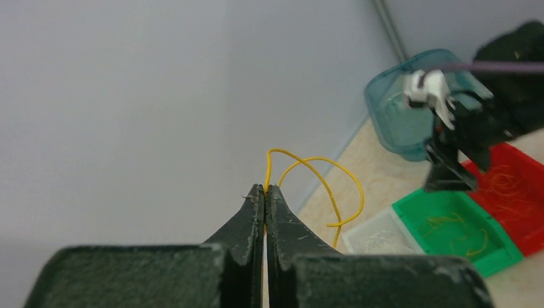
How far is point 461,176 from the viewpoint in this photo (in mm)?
410

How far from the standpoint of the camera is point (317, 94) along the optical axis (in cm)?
88.7

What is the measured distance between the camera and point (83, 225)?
0.606 m

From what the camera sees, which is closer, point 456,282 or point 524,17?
point 456,282

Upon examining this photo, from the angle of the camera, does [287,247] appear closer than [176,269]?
No

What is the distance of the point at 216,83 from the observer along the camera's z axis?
2.339 feet

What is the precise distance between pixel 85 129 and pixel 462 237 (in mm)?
753

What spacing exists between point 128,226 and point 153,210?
0.062 meters

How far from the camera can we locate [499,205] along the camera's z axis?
1.882 feet

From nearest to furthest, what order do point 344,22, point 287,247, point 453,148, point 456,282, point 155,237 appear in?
1. point 456,282
2. point 287,247
3. point 453,148
4. point 155,237
5. point 344,22

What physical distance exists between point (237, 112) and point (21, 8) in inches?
17.45

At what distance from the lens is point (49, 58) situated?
0.528 m

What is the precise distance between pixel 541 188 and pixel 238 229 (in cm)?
64.5

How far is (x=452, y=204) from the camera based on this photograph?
0.623m

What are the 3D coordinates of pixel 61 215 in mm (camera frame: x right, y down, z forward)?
(-410, 121, 581)

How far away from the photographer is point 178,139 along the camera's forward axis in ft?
2.249

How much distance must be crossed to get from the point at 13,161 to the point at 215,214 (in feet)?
1.387

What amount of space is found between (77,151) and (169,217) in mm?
241

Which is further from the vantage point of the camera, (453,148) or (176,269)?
(453,148)

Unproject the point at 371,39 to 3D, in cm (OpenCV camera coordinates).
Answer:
(31.5, -36.6, 97.4)

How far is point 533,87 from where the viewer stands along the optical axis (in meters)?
0.315

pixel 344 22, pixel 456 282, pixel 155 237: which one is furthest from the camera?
pixel 344 22

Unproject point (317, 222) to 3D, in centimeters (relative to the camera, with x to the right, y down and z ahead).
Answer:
(1.4, 2.2, 9.8)
